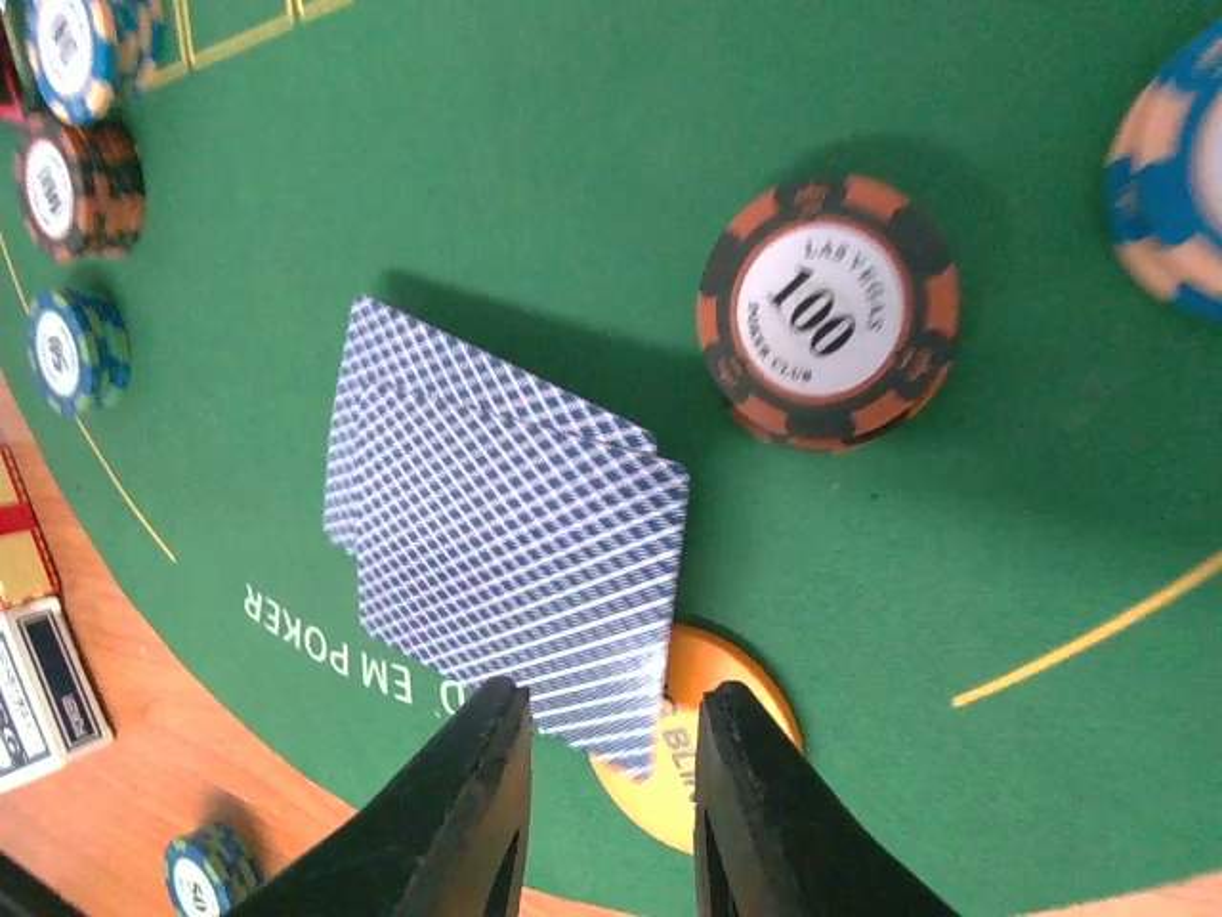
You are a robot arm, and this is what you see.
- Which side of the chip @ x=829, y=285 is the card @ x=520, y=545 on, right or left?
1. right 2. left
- 2
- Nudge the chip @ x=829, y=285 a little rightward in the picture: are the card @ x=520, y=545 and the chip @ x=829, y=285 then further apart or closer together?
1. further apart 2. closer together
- 1
